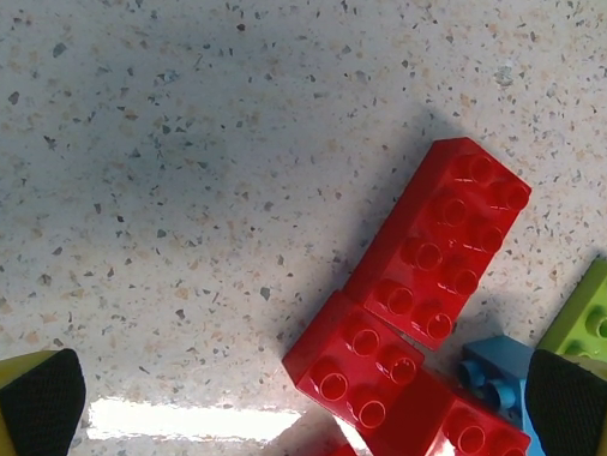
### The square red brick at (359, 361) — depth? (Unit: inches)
It's about 5.8 inches away.

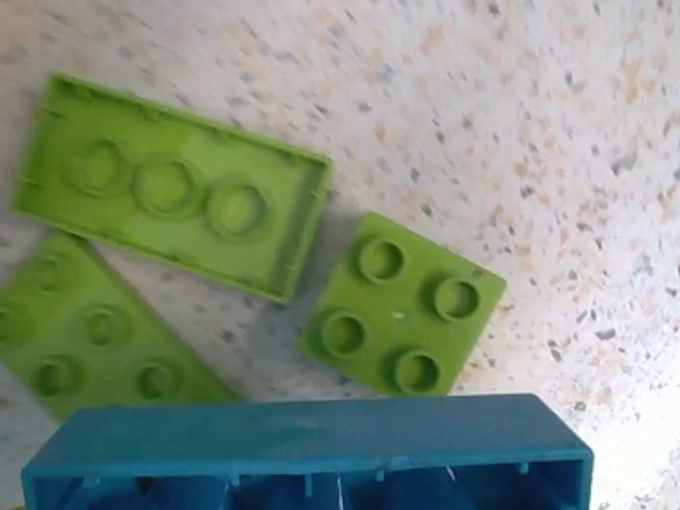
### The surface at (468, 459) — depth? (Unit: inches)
It's about 3.1 inches away.

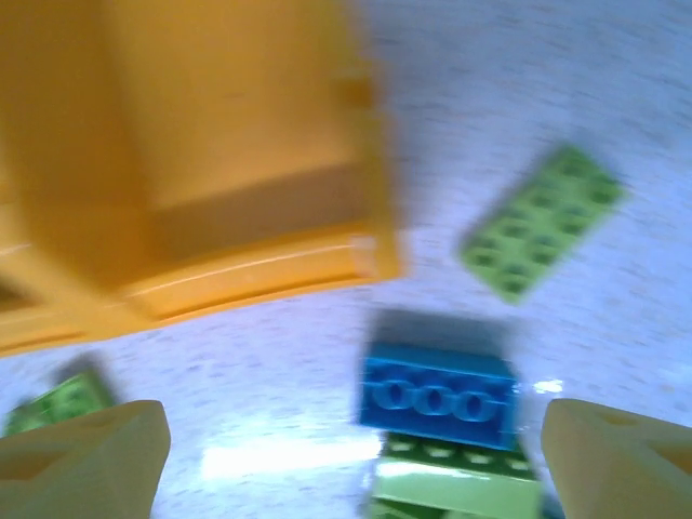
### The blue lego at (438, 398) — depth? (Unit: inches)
It's about 6.9 inches away.

